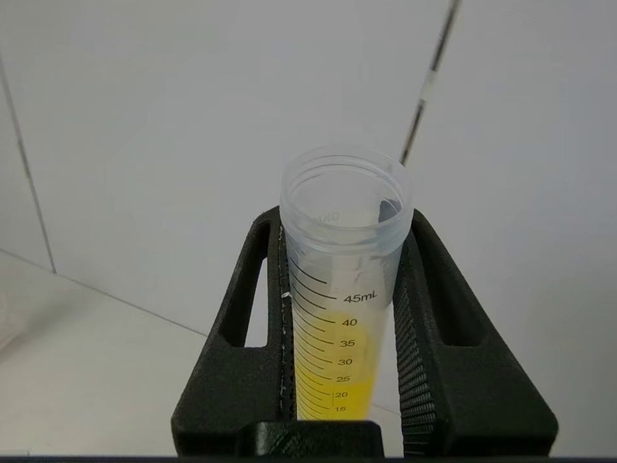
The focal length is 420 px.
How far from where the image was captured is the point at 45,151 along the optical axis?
449mm

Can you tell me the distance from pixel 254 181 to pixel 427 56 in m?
0.18

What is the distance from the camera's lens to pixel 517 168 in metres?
0.30

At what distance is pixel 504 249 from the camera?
33.3 cm

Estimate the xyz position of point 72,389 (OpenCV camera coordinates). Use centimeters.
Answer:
(-25.5, 17.1, 44.6)

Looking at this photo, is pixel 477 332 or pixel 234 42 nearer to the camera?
pixel 477 332

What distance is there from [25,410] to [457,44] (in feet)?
1.69

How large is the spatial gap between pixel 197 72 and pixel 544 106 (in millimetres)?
259

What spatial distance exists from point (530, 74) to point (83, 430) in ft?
1.63

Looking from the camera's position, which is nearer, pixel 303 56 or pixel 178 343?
pixel 303 56

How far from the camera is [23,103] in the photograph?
1.386 ft

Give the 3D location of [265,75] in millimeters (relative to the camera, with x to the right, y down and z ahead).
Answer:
(-34, -121, 326)

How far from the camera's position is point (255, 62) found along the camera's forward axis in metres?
0.32

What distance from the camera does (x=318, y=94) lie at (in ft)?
1.05

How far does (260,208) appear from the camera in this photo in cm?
39.2

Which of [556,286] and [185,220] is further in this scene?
[185,220]

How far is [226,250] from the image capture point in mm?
436
